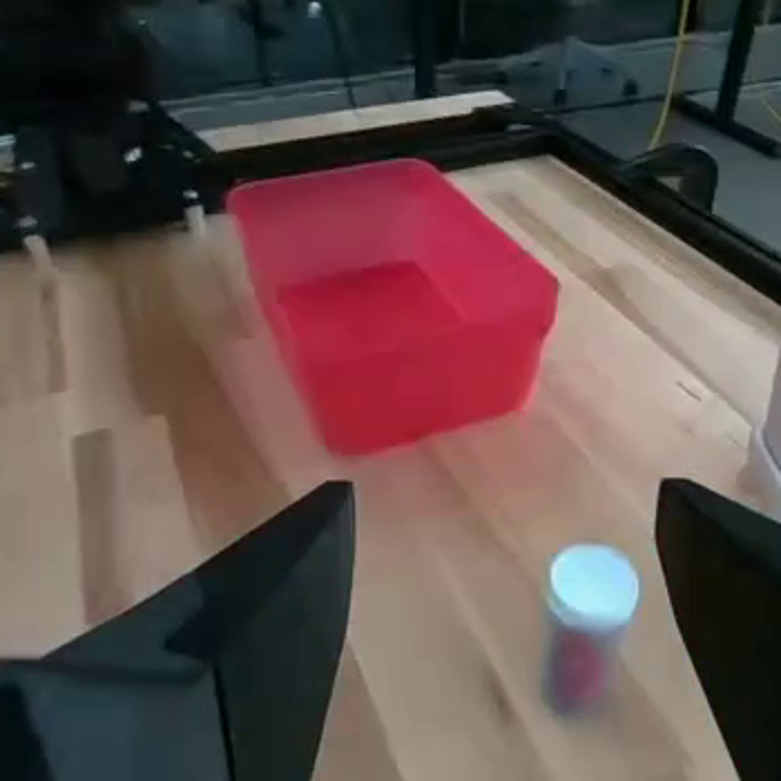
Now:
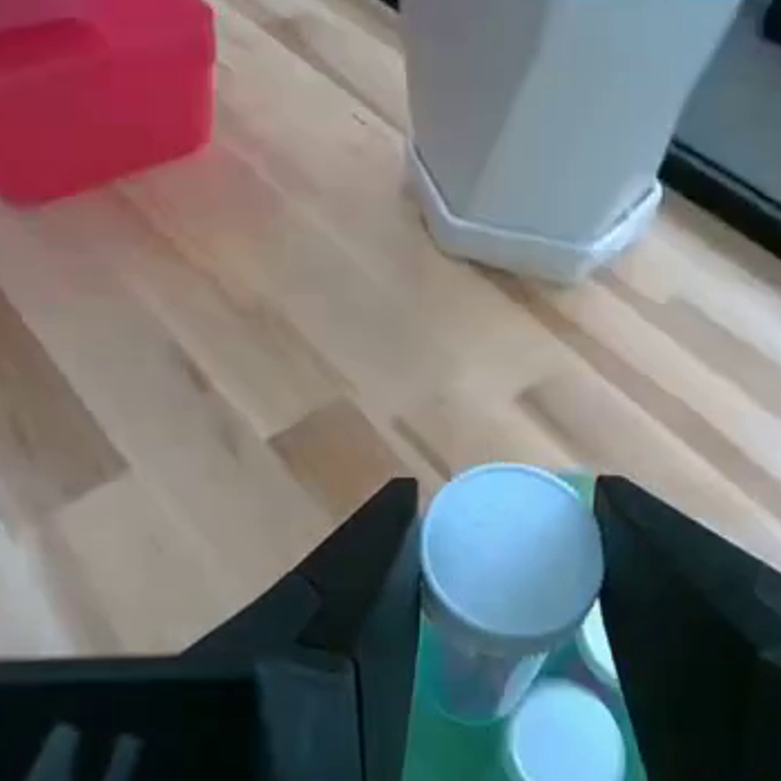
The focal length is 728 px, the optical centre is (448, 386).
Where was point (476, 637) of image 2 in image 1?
moved
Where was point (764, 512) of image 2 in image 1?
out of view
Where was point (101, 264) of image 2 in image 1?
[409, 533]
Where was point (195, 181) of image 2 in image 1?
[509, 445]
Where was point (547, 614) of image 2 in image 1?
out of view
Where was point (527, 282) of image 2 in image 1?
out of view
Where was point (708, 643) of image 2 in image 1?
on the gripper
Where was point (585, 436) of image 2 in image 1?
out of view
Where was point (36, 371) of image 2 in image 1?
hidden
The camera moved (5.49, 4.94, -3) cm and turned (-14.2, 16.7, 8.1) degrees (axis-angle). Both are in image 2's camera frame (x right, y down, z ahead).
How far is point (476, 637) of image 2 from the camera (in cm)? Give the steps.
In image 1: it moved, so can't triangulate
Depth by eye ≈ 9.9 cm
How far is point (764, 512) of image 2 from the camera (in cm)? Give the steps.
In image 1: out of view, so can't triangulate
Depth by eye ≈ 28.1 cm
